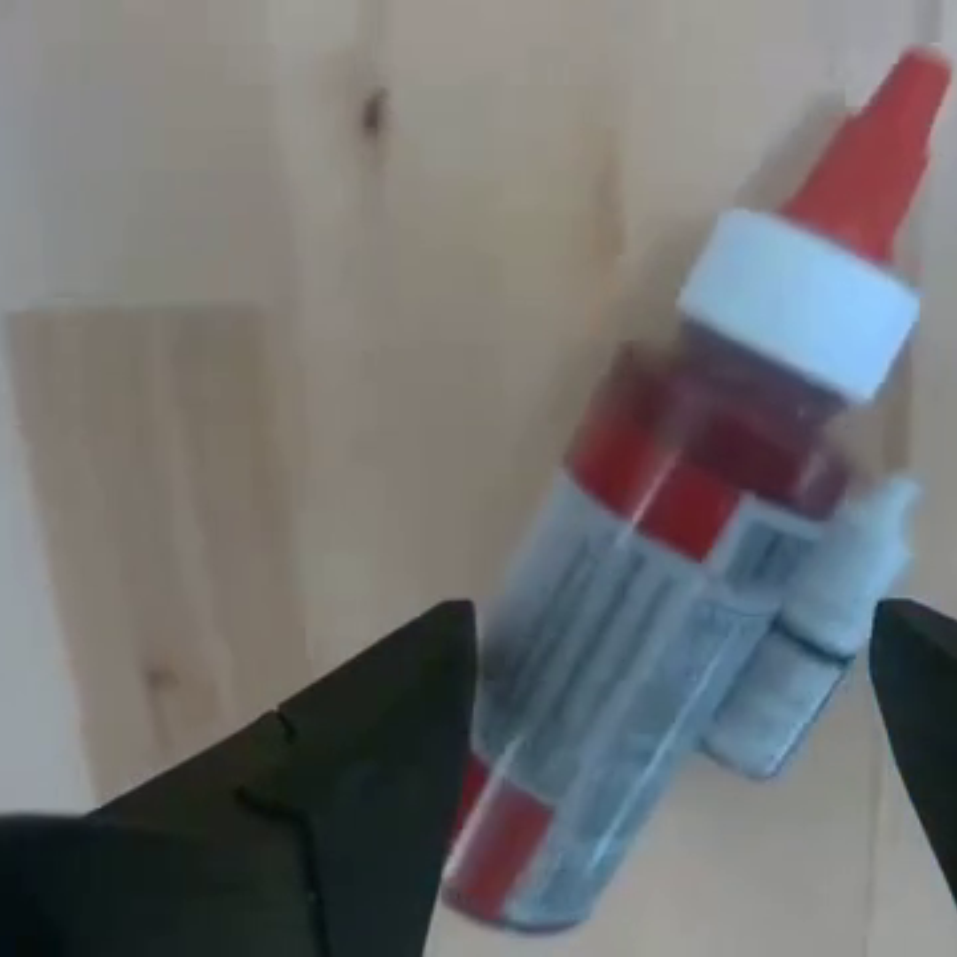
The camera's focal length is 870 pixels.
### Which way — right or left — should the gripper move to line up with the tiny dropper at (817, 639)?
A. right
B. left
A

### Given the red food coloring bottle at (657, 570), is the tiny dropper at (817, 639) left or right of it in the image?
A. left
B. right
B

